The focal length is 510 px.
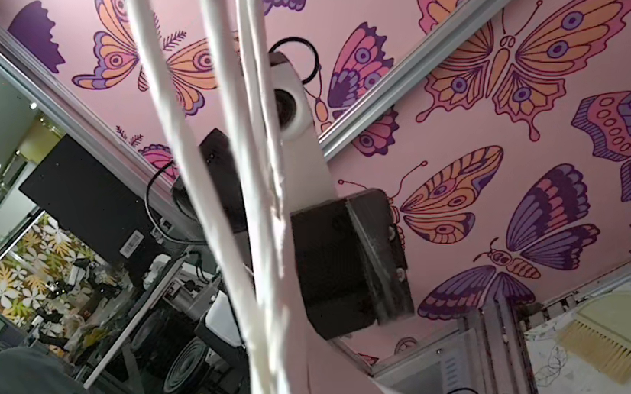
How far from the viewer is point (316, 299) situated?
0.930ft

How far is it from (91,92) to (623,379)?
2.612 feet

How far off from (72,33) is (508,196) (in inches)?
26.03

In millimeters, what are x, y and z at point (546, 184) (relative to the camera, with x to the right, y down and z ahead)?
(315, -13, 749)

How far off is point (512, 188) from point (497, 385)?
26.1 cm

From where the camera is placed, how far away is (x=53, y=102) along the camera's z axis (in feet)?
2.49

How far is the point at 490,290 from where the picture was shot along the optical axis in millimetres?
848

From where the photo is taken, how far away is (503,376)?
74.7 cm

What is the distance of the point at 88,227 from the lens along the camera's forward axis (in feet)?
3.00

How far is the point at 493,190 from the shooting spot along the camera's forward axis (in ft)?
2.50

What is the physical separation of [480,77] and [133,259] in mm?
667

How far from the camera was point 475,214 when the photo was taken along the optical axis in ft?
2.57

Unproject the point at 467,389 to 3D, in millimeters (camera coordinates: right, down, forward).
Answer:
(220, 267, 769)

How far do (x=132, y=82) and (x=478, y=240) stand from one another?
0.56m

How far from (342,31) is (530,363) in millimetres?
500

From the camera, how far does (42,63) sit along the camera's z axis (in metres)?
0.75

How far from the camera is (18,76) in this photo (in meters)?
0.74

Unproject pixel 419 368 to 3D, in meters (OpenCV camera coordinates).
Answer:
(0.173, 0.275, 0.881)
